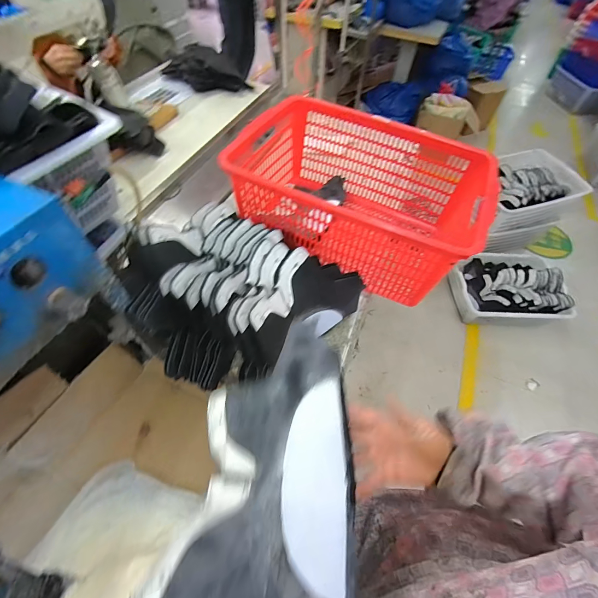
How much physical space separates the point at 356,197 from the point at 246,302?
57.4 centimetres

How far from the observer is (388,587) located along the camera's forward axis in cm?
34.4

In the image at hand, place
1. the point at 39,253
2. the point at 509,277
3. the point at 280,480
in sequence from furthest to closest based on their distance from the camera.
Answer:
the point at 509,277, the point at 39,253, the point at 280,480

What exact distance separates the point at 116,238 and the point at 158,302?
200mm

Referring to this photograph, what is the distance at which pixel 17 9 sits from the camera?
0.69 m

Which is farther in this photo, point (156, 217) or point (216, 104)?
point (216, 104)

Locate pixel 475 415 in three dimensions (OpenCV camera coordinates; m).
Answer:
(0.756, 0.501, 1.307)

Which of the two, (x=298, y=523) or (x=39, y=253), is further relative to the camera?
(x=39, y=253)

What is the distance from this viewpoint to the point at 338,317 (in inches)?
26.84

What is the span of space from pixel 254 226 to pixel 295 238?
125 millimetres

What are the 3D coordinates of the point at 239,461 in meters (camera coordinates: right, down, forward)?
(-0.070, 0.193, 0.361)

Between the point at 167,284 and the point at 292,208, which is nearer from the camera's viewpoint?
the point at 167,284

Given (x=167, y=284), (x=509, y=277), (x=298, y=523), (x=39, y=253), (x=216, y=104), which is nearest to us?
(x=298, y=523)

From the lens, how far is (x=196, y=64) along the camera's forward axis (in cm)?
122.8

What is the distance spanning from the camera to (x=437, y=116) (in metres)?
2.00

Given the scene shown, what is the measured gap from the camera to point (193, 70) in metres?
1.23

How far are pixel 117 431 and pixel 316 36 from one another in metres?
1.47

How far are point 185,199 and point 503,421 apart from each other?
1521 mm

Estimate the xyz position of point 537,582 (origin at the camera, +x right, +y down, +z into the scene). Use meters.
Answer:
(0.149, 0.177, 0.190)

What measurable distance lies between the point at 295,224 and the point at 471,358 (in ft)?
3.93

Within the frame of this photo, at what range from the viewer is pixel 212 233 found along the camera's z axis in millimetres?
632

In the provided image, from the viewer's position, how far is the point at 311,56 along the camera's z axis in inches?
48.63

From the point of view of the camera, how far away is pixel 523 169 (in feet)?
5.32
